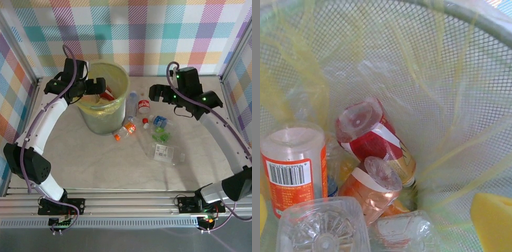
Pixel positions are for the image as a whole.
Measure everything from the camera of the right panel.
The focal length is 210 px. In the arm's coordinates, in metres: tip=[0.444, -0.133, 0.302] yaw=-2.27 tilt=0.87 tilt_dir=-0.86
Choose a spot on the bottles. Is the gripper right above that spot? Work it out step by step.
Bottles: pixel (369, 139)
Where the gripper would land: (349, 209)
Offset right in the picture ≈ 0.027 m
Offset up in the picture ≈ 0.076 m
Picture right, in the arm's axes = (cos(yaw), sin(yaw)) = (cos(-2.27), sin(-2.27)) = (-0.644, -0.765)
Picture up, in the arm's axes = (-sin(yaw), cos(yaw)) = (0.765, -0.644)
Move = offset right * picture right + offset up * picture up = 0.027 * (-0.644, -0.765) + 0.076 * (0.765, -0.644) = (0.041, -0.070) m
Target = tip + move = (0.444, -0.133) + (0.041, -0.070) = (0.485, -0.203) m
Length of the move = sqrt(0.041^2 + (-0.070)^2) = 0.081 m
Lined up (within 0.02 m)? 0.081 >= 0.02, so no
